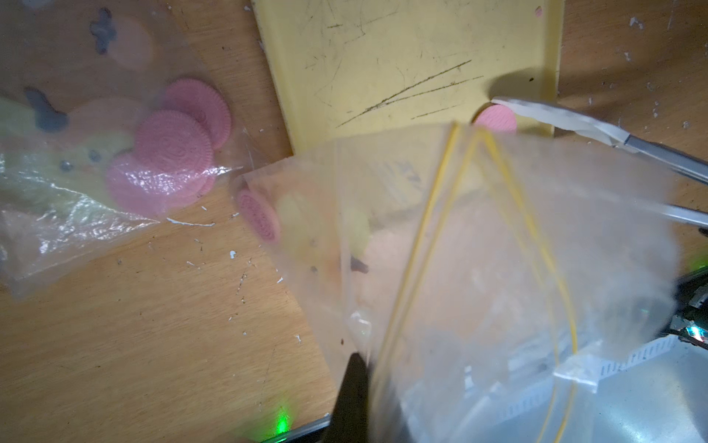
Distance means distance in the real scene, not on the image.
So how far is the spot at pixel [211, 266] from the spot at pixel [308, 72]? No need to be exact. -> 16 centimetres.
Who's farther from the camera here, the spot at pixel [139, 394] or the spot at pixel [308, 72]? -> The spot at pixel [139, 394].
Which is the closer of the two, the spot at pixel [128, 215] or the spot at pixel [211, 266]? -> The spot at pixel [128, 215].
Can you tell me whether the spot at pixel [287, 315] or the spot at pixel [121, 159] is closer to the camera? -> The spot at pixel [121, 159].
